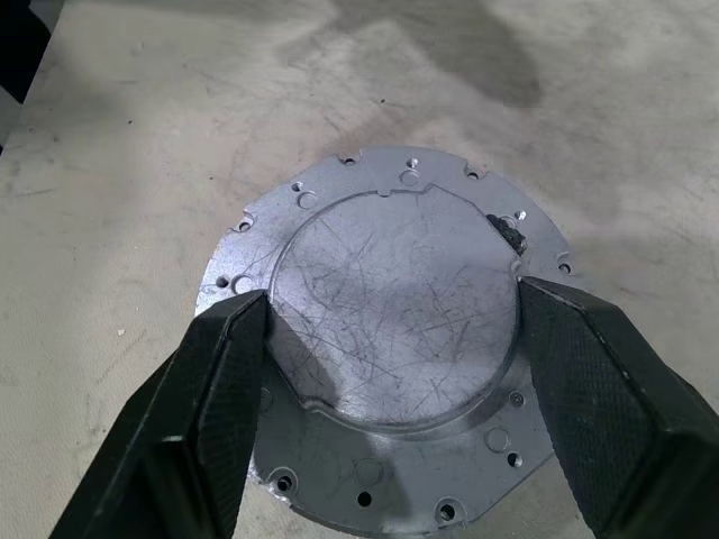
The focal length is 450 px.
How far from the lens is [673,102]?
0.572 ft

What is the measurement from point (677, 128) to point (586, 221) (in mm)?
61

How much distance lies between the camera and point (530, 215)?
11.5 centimetres

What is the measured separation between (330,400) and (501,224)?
0.201 feet

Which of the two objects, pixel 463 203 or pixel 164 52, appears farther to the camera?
pixel 164 52

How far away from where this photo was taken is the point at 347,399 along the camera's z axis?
0.093 m

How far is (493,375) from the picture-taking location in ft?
0.314

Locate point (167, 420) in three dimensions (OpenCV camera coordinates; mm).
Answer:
(-25, 21, 60)

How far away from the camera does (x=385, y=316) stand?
0.100m

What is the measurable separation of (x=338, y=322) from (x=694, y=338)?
116 mm

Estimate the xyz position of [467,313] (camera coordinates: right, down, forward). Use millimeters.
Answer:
(26, 10, 100)

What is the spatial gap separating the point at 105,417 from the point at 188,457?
3.45 inches

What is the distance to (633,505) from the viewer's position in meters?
0.062

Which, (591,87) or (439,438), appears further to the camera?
(591,87)

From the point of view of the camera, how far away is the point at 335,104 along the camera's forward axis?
0.180 meters

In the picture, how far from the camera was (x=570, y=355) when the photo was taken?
0.079 m

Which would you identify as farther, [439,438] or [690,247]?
[690,247]

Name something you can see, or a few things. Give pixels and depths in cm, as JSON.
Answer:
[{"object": "lid", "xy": [393, 302], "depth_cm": 10.1}]
